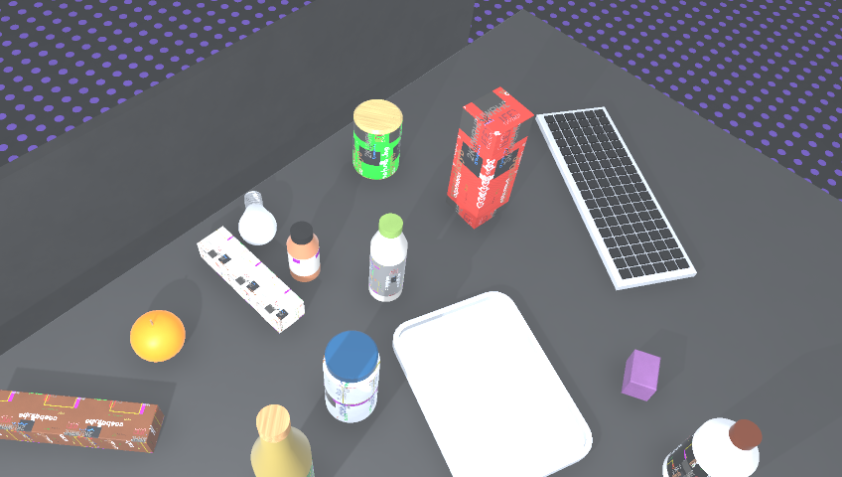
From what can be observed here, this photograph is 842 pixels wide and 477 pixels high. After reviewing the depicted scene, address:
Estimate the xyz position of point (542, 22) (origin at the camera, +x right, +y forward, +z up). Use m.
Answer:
(0.243, 1.375, 0.432)

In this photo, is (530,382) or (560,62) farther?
(560,62)

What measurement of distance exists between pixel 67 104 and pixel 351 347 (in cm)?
161.6

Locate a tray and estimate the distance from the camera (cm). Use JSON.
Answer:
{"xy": [490, 391], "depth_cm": 90.0}

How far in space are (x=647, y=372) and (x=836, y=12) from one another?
236.1 centimetres

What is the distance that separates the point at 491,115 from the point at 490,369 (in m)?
0.34

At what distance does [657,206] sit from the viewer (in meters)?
1.10

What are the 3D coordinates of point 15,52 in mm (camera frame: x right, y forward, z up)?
(-1235, 2093, 567)

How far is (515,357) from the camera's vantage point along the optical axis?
932 millimetres

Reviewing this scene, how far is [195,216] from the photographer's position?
47.69 inches

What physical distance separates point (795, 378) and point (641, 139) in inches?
18.23

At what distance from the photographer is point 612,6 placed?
8.188 ft

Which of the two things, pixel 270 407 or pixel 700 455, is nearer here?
pixel 270 407

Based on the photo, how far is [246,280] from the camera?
3.045 feet

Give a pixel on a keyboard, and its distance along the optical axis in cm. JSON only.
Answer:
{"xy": [614, 199], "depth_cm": 109.4}

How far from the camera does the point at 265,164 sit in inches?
50.24

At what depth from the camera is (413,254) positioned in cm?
101.9

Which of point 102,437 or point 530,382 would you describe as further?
point 530,382

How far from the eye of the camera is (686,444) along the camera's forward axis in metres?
0.81
